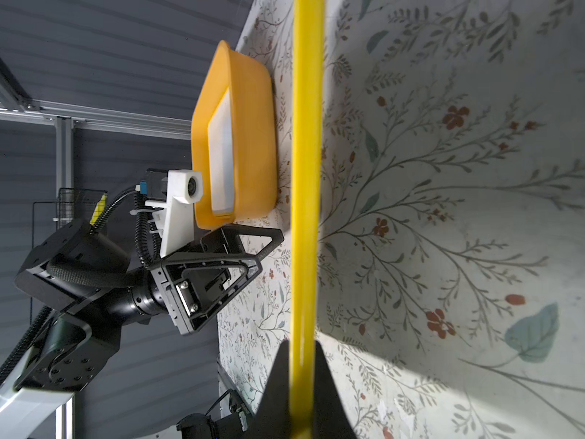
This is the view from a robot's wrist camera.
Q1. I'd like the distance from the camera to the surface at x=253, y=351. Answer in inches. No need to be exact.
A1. 20 in

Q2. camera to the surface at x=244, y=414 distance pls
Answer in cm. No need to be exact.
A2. 55 cm

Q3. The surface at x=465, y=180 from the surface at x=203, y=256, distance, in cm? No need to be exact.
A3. 20 cm

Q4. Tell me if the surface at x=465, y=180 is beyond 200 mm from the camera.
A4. no

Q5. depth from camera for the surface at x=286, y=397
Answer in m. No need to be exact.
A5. 0.07 m

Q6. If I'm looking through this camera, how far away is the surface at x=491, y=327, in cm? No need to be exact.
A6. 14 cm

